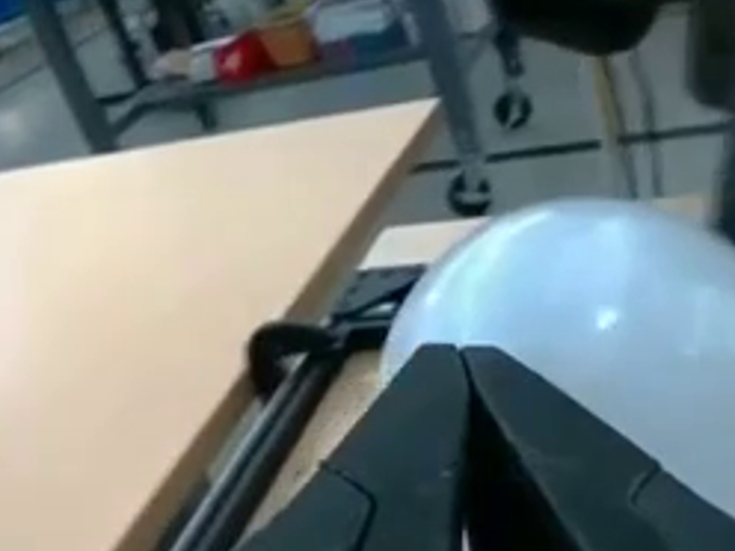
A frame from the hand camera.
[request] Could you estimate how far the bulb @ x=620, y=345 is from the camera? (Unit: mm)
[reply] About 130 mm
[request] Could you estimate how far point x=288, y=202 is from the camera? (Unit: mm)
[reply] About 960 mm
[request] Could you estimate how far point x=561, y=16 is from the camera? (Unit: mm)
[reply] About 232 mm
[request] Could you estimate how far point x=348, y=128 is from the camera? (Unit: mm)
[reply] About 1107 mm
